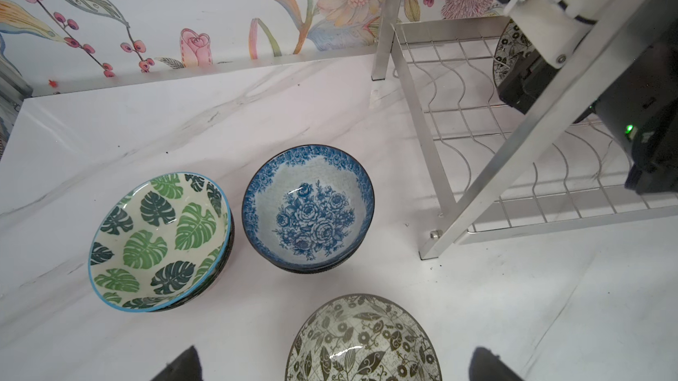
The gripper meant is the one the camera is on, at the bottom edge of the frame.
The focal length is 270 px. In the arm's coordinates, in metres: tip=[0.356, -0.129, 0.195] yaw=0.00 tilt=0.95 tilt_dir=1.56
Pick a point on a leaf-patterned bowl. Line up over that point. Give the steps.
Leaf-patterned bowl: pixel (363, 371)
Where the gripper would land: (333, 362)
Offset right in the picture ≈ 0.025 m
Offset up in the picture ≈ -0.006 m
Picture right, in the arm's axes = (cos(yaw), sin(yaw)) = (cos(0.00), sin(0.00)) = (1.000, 0.000)
Picture up, in the arm's axes = (-sin(yaw), cos(yaw)) = (0.000, 1.000)
Move = offset right × picture right + offset up × picture up = 0.025 × (1.000, 0.000) + (-0.006) × (0.000, 1.000) = (0.025, -0.006) m
New position = tip + move = (0.356, -0.129) + (0.025, -0.006) = (0.381, -0.135) m
Length of the move = √(0.025² + (-0.006)²) = 0.026 m
Lined up before the move (within 0.02 m)? 0.026 ≥ 0.02, so no
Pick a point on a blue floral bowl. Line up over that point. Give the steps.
Blue floral bowl: pixel (308, 202)
Where the gripper would land: (333, 362)
Offset right in the picture ≈ -0.027 m
Offset up in the picture ≈ 0.140 m
Picture right, in the arm's axes = (cos(yaw), sin(yaw)) = (cos(0.00), sin(0.00)) = (1.000, 0.000)
Picture up, in the arm's axes = (-sin(yaw), cos(yaw)) = (0.000, 1.000)
Move = offset right × picture right + offset up × picture up = -0.027 × (1.000, 0.000) + 0.140 × (0.000, 1.000) = (-0.027, 0.140) m
New position = tip + move = (0.356, -0.129) + (-0.027, 0.140) = (0.329, 0.011) m
Length of the move = √((-0.027)² + 0.140²) = 0.143 m
Lined up before the move (within 0.02 m)? 0.143 ≥ 0.02, so no
